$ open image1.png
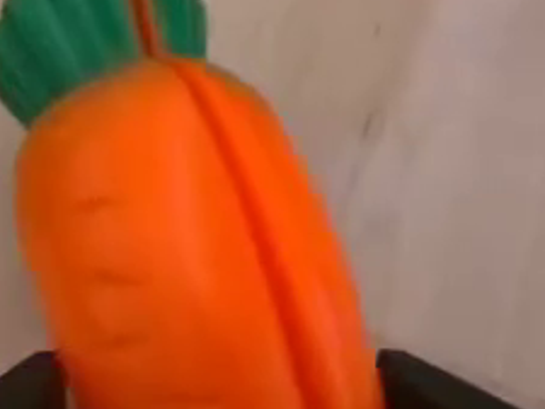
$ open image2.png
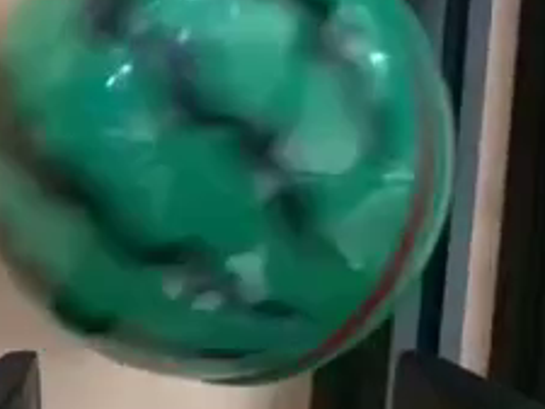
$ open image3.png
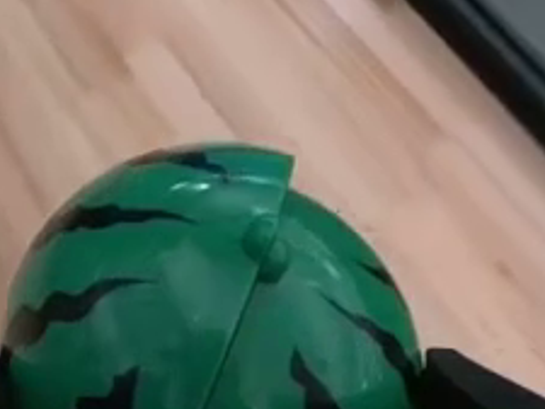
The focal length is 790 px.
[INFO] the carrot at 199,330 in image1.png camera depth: 0.082 m
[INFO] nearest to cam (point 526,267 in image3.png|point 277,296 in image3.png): point 277,296 in image3.png
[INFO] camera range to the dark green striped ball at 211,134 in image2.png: 0.084 m
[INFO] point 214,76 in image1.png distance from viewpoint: 0.094 m
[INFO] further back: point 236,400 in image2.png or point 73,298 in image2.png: point 236,400 in image2.png
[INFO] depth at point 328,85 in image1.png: 0.140 m
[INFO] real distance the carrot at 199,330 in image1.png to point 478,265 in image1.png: 0.057 m
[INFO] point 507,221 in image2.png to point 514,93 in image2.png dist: 0.028 m
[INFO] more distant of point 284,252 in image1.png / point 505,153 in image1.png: point 505,153 in image1.png
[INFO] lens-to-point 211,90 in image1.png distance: 0.092 m
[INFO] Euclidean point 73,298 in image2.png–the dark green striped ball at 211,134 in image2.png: 0.025 m
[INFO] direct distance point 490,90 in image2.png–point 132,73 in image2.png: 0.108 m
